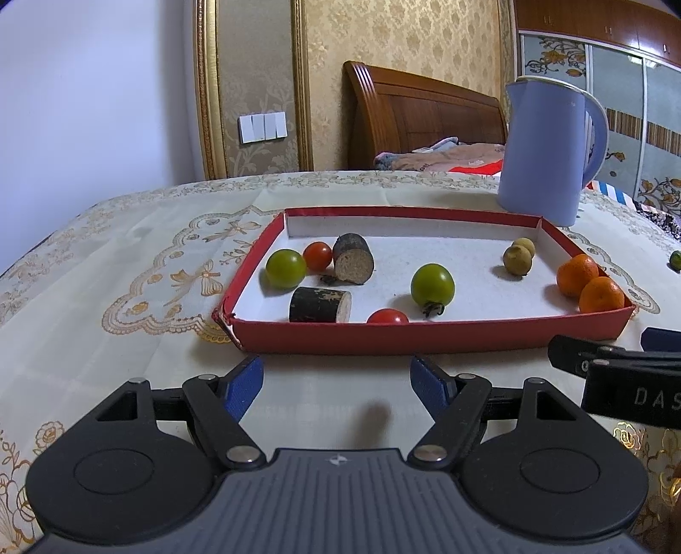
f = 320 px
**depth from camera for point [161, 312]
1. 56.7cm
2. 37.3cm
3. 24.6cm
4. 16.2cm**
3. 24.6cm

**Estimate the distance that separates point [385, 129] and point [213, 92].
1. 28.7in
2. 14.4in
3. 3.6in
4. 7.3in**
1. 28.7in

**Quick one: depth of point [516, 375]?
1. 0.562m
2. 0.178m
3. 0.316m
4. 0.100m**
2. 0.178m

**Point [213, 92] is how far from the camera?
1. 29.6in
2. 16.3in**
1. 29.6in

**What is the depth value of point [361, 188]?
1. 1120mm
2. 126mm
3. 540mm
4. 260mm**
3. 540mm

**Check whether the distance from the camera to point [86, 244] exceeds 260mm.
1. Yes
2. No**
1. Yes

